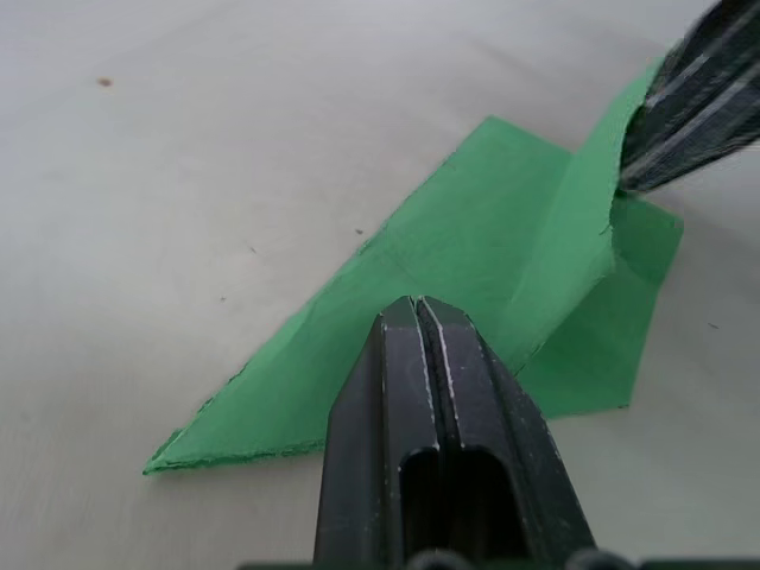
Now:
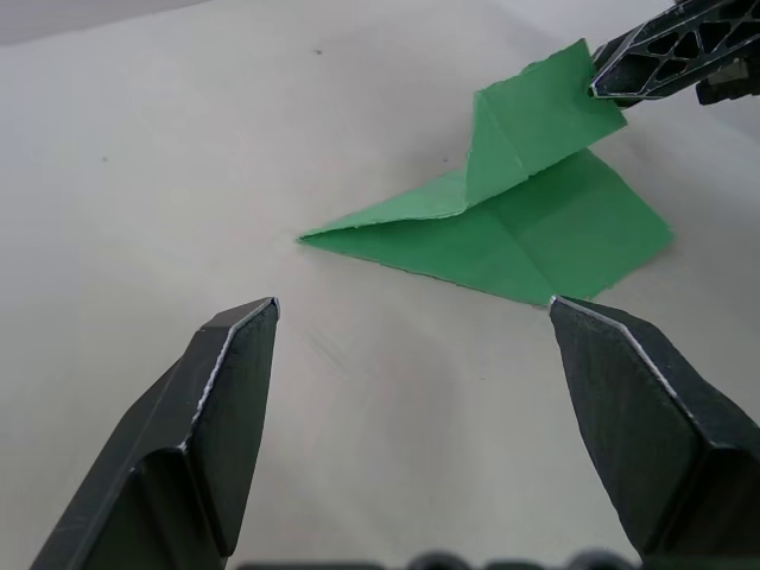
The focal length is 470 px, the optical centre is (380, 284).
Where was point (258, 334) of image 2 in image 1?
on the gripper
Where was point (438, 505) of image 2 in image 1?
out of view
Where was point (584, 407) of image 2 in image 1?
on the gripper
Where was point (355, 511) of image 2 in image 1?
out of view
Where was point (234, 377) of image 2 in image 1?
on the gripper
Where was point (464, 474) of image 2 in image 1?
out of view
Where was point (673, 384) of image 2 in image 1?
on the gripper
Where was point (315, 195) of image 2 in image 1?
[127, 303]
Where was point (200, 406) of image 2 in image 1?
on the gripper
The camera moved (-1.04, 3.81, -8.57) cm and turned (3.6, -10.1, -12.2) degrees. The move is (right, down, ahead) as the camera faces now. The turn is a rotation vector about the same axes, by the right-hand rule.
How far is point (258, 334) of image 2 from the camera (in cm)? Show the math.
In image 1: it moves with the camera, so can't triangulate
Estimated depth ≈ 8.3 cm
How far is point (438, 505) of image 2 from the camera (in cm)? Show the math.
In image 1: out of view, so can't triangulate
Estimated depth ≈ 13.3 cm
